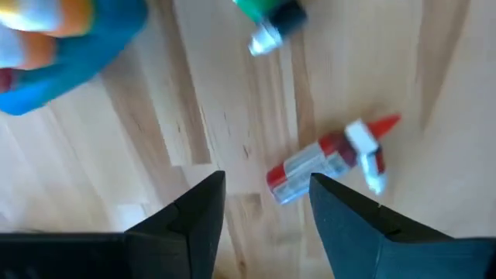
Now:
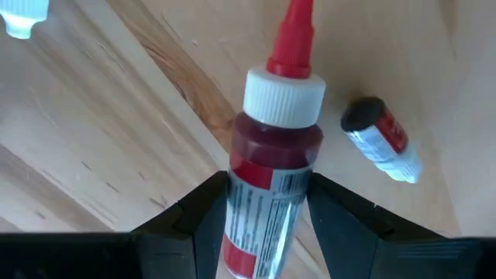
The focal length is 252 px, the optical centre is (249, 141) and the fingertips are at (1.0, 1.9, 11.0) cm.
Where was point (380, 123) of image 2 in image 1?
[378, 156]
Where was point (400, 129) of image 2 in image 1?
[384, 162]
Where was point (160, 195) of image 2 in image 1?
[249, 145]
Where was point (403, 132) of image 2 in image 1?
[384, 164]
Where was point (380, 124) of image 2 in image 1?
[378, 157]
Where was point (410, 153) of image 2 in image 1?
[384, 176]
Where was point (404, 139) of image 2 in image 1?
[384, 167]
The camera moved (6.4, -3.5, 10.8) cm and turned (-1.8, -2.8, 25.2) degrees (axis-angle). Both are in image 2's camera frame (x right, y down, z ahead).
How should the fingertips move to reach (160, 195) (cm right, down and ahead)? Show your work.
Same point in image 1: (249, 145)
Lens distortion: small
With the camera's turn undone = (249, 145) rotated by (1.8, 2.8, -25.2) degrees = (261, 134)
Disparity in x = 261 − 160 = 101 px
Pixels from centre = 261 − 249 = 12 px
Depth = (focal length × move right − pixels from centre × move ahead) ÷ disparity = (252 × 6.4 − 12 × 10.8) ÷ 101 = (1612.8 − 129.6) ÷ 101 = 1483.2 ÷ 101 = 14.7 cm
Right of the camera = (x − centre x) × depth ÷ focal length = (160 − 249) × 14.7 ÷ 252 = -5.2 cm
Down from the camera = (y − centre y) × depth ÷ focal length = (195 − 141) × 14.7 ÷ 252 = 3.1 cm
Offset = (right, down, depth) − fingertips = (-5.2, 3.1, 14.7) − (1.0, 1.9, 11.0) = (-6.2, 1.2, 3.7) cm
Between the fingers? no
